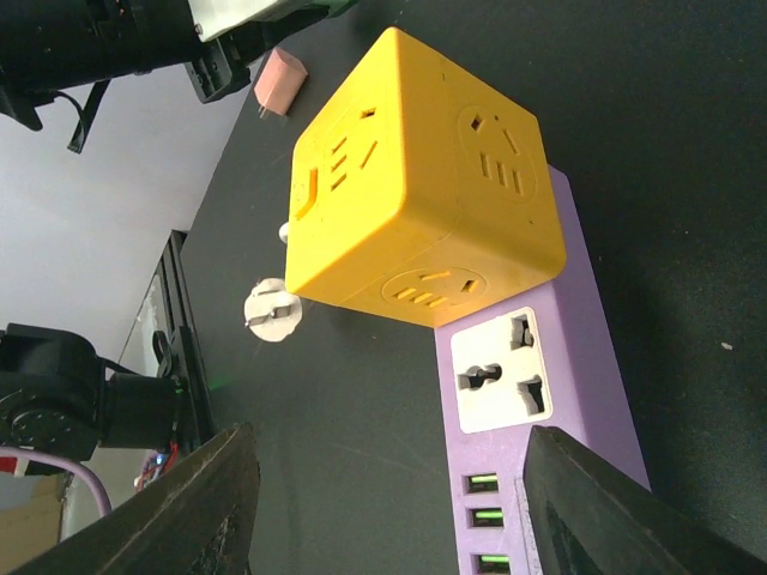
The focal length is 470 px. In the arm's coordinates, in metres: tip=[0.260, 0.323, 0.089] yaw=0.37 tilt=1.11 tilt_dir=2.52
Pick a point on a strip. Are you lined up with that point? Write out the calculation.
Strip: pixel (563, 397)
Spot straight below the gripper: (591, 462)
Gap right in the picture ≈ 0.010 m (measured parallel to the ground, though from here the point appears left of the landing spot)
Gap up in the picture ≈ 0.015 m
Picture right, in the arm's axes = (cos(yaw), sin(yaw)) = (cos(0.37), sin(0.37)) = (0.932, 0.362)
Picture up, in the arm's axes = (-sin(yaw), cos(yaw)) = (-0.362, 0.932)
Move = gap right · picture right + gap up · picture up = 0.010 · (0.932, 0.362) + 0.015 · (-0.362, 0.932) = (0.004, 0.018) m
New position = tip + move = (0.260, 0.323) + (0.004, 0.018) = (0.264, 0.341) m
Distance to move = √(0.004² + 0.018²) = 0.018 m
Lined up (within 0.02 m)? 0.018 < 0.02, so yes
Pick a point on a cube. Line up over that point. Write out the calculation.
Cube: pixel (414, 180)
Spot straight below the gripper: (591, 462)
Gap right in the picture ≈ 0.016 m (measured parallel to the ground, though from here the point appears left of the landing spot)
Gap up in the picture ≈ 0.054 m
Picture right, in the arm's axes = (cos(yaw), sin(yaw)) = (cos(0.37), sin(0.37)) = (0.932, 0.362)
Picture up, in the arm's axes = (-sin(yaw), cos(yaw)) = (-0.362, 0.932)
Move = gap right · picture right + gap up · picture up = 0.016 · (0.932, 0.362) + 0.054 · (-0.362, 0.932) = (-0.005, 0.056) m
New position = tip + move = (0.260, 0.323) + (-0.005, 0.056) = (0.255, 0.379) m
Distance to move = √((-0.005)² + 0.056²) = 0.056 m
Already lined up (within 0.02 m)? 0.056 ≥ 0.02, so no
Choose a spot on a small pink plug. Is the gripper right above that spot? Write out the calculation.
Small pink plug: pixel (284, 82)
Spot straight below the gripper: (591, 462)
Gap right in the picture ≈ -0.204 m
Gap up in the picture ≈ 0.309 m
Picture right, in the arm's axes = (cos(yaw), sin(yaw)) = (cos(0.37), sin(0.37)) = (0.932, 0.362)
Picture up, in the arm's axes = (-sin(yaw), cos(yaw)) = (-0.362, 0.932)
Move = gap right · picture right + gap up · picture up = -0.204 · (0.932, 0.362) + 0.309 · (-0.362, 0.932) = (-0.302, 0.214) m
New position = tip + move = (0.260, 0.323) + (-0.302, 0.214) = (-0.042, 0.537) m
Distance to move = √((-0.302)² + 0.214²) = 0.370 m
Lined up (within 0.02 m)? 0.370 ≥ 0.02, so no
